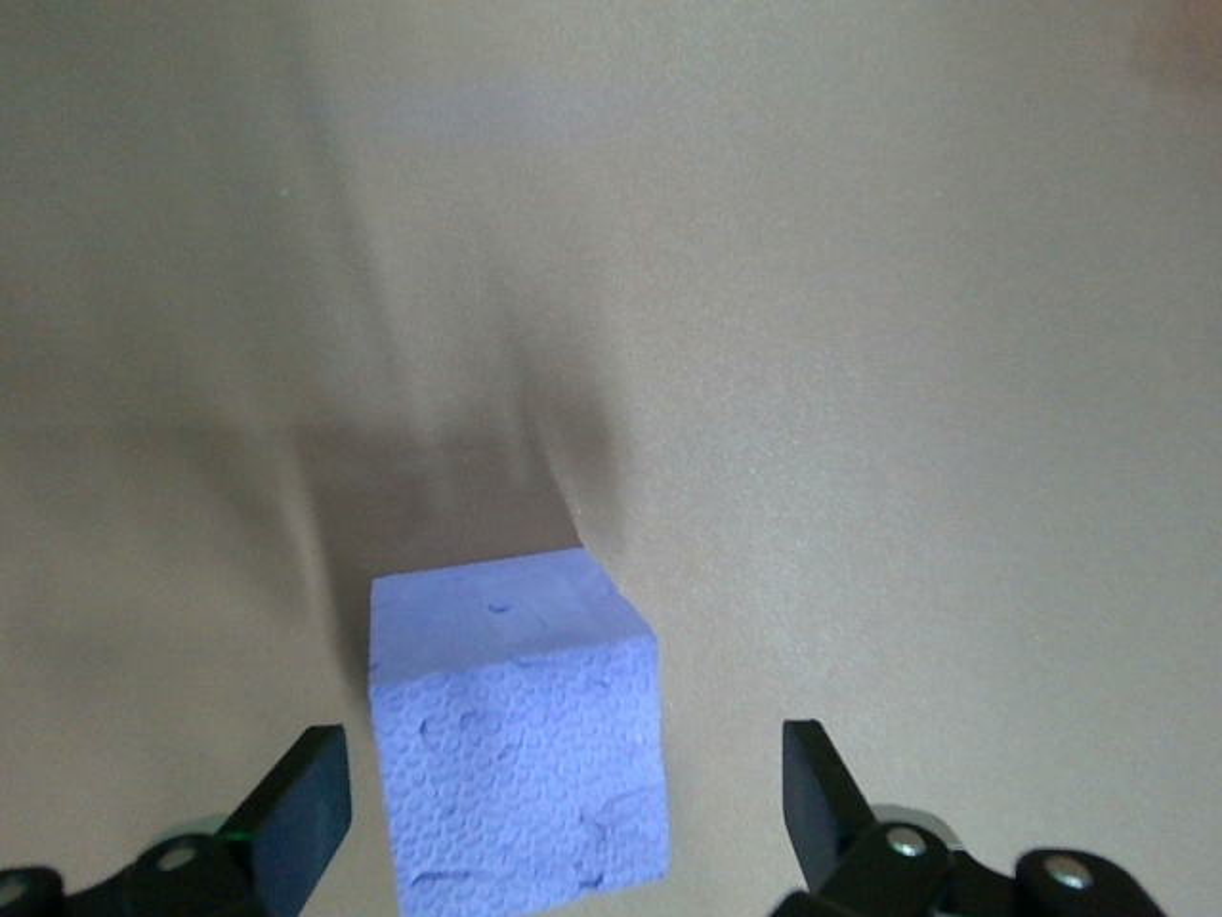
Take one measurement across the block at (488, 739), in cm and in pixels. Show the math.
Physical span ≈ 5.8 cm
Edges: (379, 756), (659, 715)
Apparent span = √((659 − 379)² + (756 − 715)²) = 283 px
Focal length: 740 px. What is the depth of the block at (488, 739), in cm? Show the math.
Distance from the camera = focal length × physical span / apparent span = 740 × 5.8 / 283 = 15.2 cm
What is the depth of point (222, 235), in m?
0.185
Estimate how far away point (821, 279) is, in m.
0.205
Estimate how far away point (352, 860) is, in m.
0.227
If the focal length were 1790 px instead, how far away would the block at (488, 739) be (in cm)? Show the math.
Distance from the camera = focal length × physical span / apparent span = 1790 × 5.8 / 283 = 36.7 cm
